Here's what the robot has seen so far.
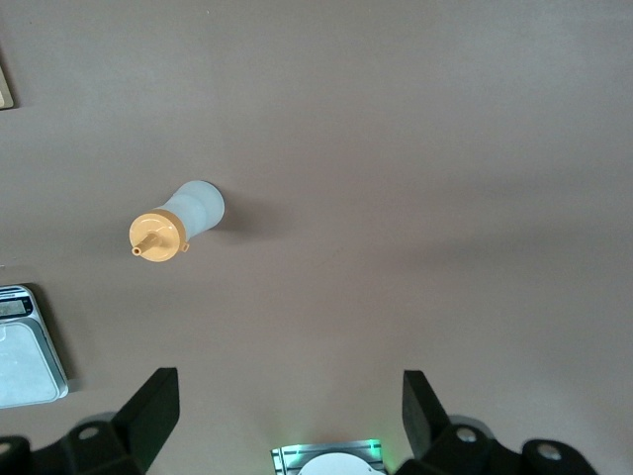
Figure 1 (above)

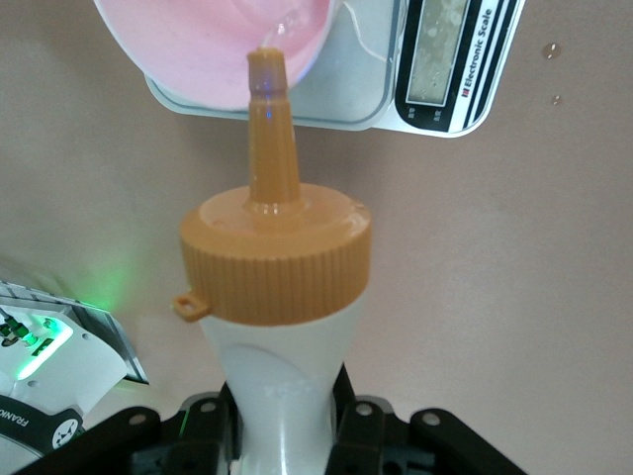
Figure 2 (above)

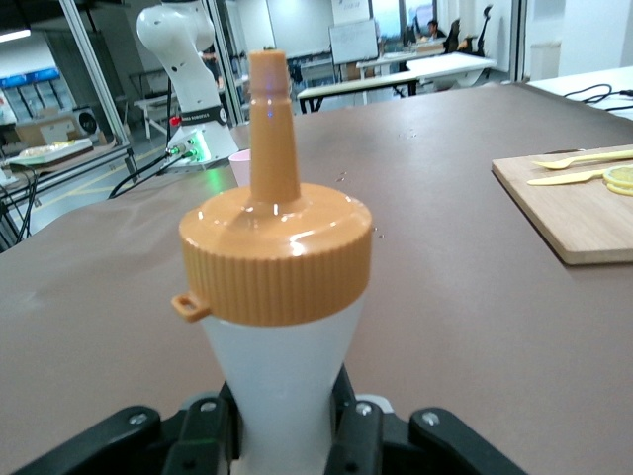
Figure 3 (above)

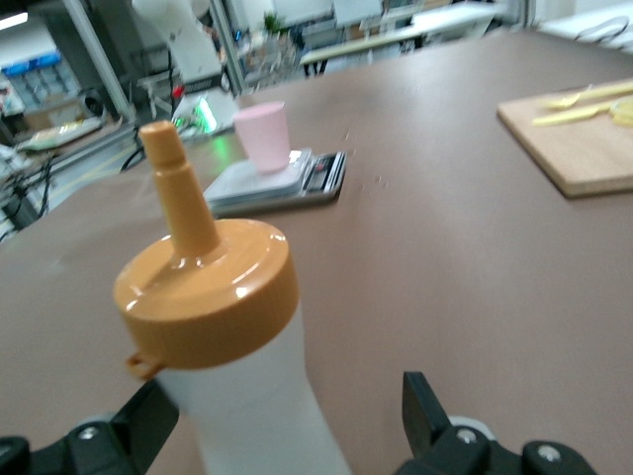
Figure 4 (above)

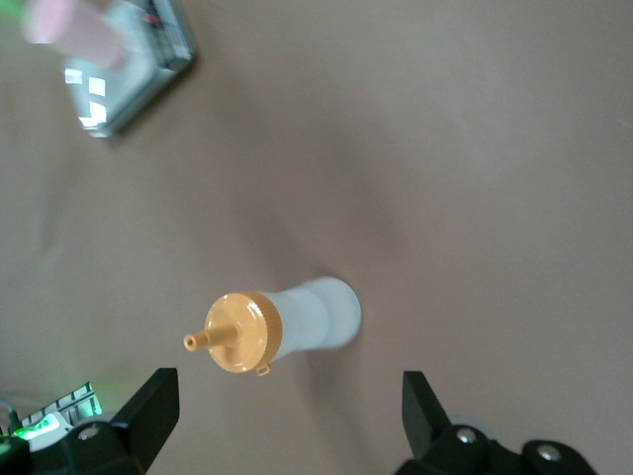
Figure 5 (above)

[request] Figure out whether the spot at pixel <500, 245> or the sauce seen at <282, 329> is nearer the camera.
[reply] the sauce seen at <282, 329>
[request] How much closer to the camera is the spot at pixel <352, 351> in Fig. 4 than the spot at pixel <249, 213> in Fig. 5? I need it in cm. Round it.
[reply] 17 centimeters
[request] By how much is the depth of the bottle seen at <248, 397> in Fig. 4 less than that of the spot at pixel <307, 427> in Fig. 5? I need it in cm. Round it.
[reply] 29 centimeters
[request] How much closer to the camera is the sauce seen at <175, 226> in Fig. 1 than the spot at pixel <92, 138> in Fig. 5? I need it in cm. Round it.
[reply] 20 centimeters
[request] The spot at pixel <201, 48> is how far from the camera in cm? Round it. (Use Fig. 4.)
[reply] 100 centimeters
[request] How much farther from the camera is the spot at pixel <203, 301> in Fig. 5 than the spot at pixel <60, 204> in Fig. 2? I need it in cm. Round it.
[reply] 9 centimeters
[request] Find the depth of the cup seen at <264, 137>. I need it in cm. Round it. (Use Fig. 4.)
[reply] 52 centimeters
